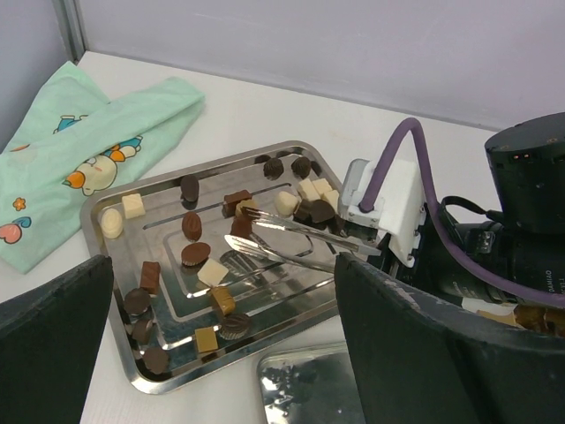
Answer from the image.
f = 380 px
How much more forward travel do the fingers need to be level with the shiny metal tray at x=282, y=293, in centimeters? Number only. 13.3
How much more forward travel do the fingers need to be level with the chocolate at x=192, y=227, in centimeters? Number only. 20.7
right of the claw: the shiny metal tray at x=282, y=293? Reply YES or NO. YES
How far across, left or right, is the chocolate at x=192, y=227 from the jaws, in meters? left 0.041
